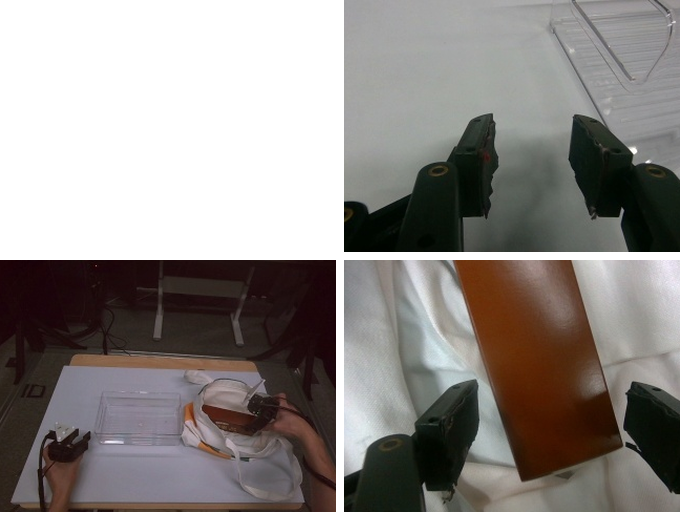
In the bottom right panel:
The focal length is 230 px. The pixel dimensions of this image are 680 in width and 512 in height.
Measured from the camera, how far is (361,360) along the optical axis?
0.12 metres

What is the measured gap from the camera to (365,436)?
12.1cm

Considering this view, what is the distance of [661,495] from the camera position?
140 mm

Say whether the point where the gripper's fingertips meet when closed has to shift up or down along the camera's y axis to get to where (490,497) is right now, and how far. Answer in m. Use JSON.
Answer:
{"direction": "down", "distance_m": 0.071}

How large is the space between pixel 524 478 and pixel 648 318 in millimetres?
117

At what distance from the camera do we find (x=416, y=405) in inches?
6.12

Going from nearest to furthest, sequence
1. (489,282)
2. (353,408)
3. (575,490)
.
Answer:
(489,282) → (353,408) → (575,490)

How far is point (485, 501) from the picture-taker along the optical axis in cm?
15.8

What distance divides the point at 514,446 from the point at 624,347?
0.10 m

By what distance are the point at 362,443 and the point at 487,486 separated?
3.16 inches

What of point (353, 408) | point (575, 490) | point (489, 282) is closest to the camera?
point (489, 282)

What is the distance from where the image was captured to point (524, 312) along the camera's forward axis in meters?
0.10

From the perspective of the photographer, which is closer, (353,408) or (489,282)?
(489,282)

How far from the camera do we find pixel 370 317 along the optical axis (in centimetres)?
12.8

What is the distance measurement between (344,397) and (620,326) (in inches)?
6.37

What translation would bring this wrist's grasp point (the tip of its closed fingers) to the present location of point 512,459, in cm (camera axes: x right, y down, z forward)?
(-1.7, 4.6, 5.0)

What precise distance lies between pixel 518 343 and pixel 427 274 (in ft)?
0.28

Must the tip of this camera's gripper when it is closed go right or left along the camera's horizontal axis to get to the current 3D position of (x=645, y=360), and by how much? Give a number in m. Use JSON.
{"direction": "right", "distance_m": 0.069}

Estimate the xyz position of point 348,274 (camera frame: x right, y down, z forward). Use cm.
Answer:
(-8.3, -5.7, 12.2)

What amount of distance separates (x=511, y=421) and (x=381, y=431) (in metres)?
0.07

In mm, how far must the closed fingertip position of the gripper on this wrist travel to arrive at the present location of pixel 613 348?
70

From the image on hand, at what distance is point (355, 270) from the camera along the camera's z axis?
124mm

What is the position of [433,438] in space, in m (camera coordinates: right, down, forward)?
(-0.023, 0.015, 0.068)

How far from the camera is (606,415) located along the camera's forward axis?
10.0 cm

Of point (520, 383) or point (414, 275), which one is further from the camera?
point (414, 275)

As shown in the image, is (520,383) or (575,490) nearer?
(520,383)

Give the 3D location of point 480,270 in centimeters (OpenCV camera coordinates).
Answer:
(-1.3, -4.8, 9.6)
